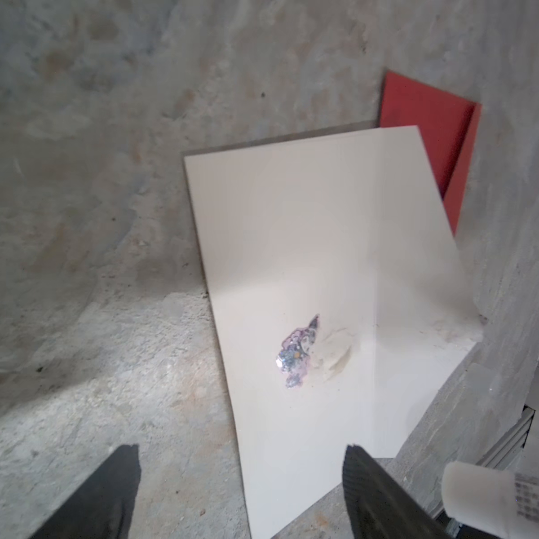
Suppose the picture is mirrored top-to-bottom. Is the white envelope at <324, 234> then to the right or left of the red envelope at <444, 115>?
Left
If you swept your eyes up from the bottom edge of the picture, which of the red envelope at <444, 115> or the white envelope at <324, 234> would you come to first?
The white envelope
